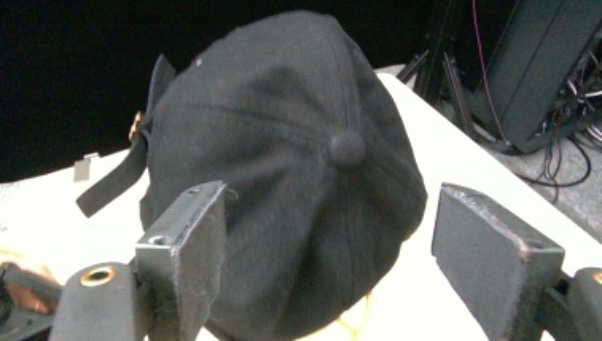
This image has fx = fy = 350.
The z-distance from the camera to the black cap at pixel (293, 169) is 6.1in.
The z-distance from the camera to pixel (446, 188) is 3.7in.
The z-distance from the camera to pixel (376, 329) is 12.8in.
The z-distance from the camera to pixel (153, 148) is 6.7in.
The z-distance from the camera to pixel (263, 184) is 6.2in.
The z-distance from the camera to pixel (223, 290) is 6.5in.
